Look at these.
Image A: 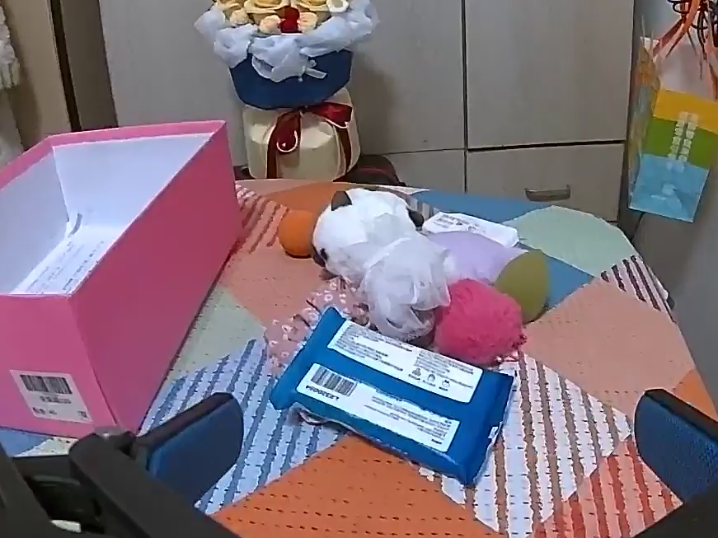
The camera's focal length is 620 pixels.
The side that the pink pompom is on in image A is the right.
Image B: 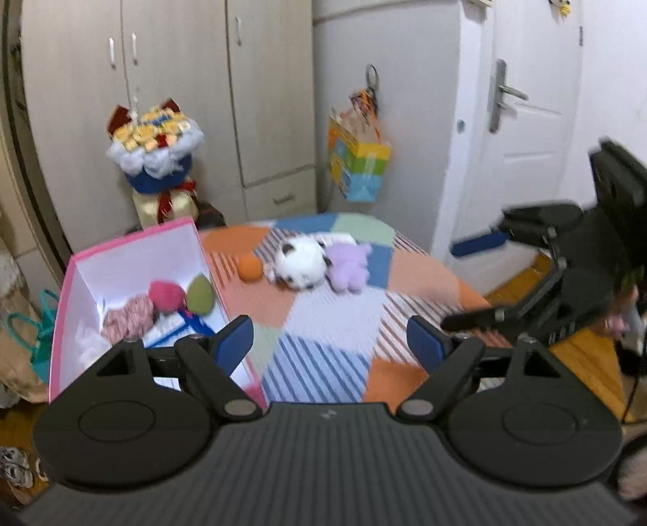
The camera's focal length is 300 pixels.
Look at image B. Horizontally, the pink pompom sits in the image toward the left.
